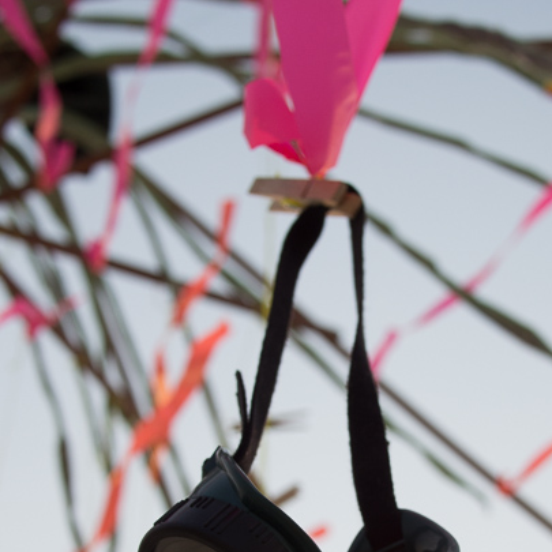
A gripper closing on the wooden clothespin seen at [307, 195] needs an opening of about 1.1 cm.
